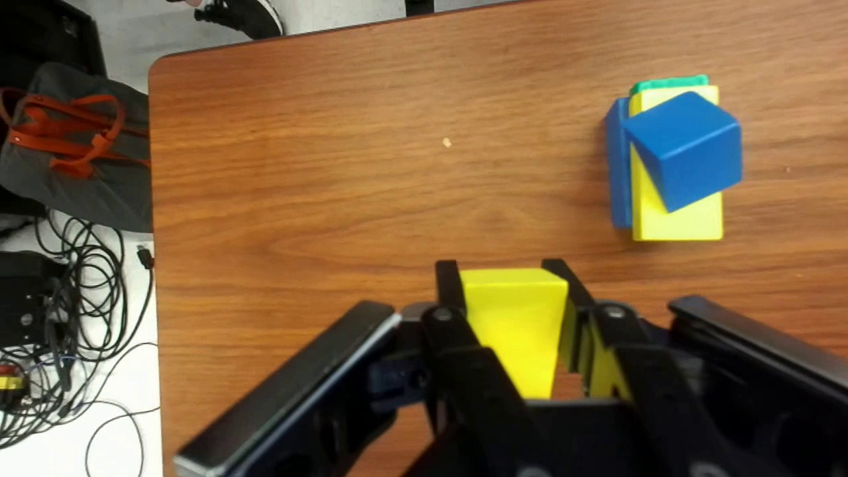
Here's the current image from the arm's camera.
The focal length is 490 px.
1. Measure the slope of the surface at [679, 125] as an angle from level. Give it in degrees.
approx. 41 degrees
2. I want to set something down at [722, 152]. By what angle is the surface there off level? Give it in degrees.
approx. 43 degrees
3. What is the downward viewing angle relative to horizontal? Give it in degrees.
approx. 80 degrees
